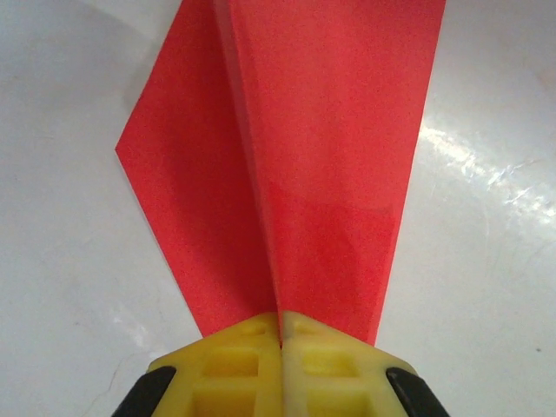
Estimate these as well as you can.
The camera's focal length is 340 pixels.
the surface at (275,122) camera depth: 11 cm
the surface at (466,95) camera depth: 11 cm
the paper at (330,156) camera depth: 11 cm
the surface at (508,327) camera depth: 9 cm
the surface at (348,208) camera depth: 10 cm
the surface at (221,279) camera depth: 10 cm
